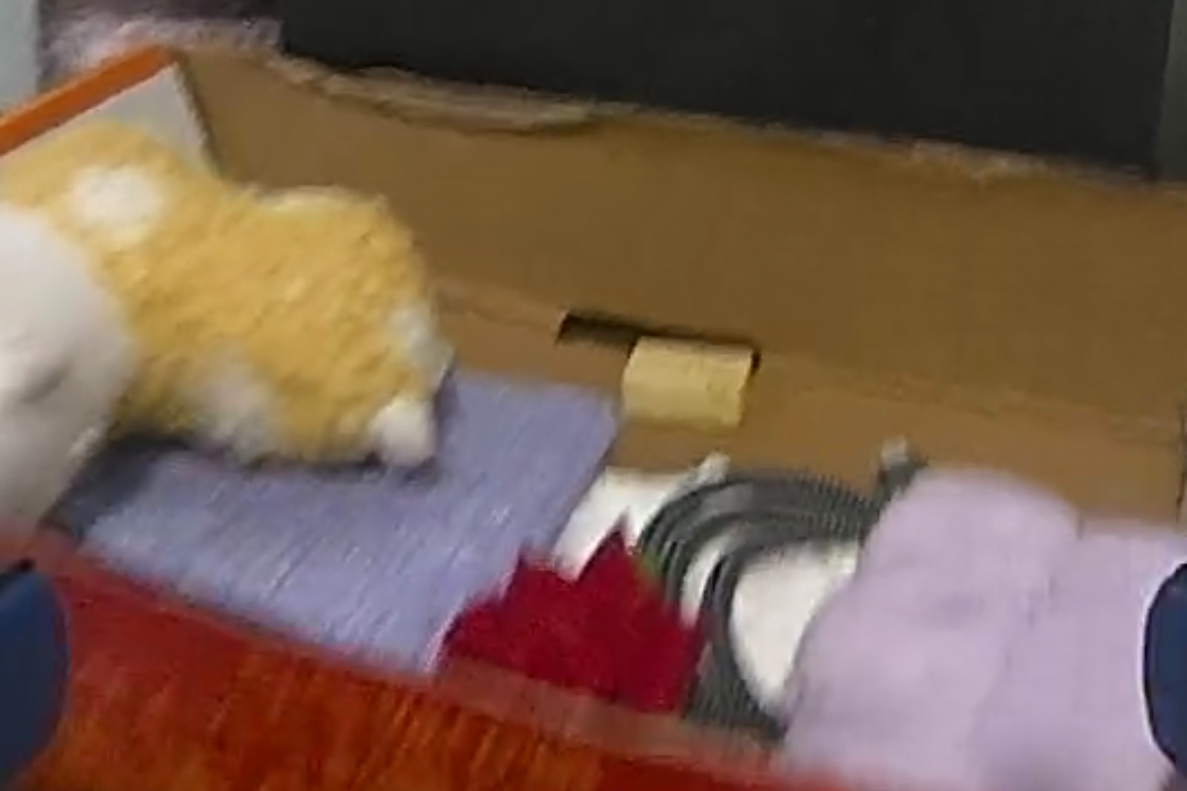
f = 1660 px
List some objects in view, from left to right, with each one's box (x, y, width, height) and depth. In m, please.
purple cloth: [53, 372, 564, 301], 0.308 m
red cloth: [441, 539, 265, 174], 0.264 m
black coiled cable: [632, 450, 283, 292], 0.320 m

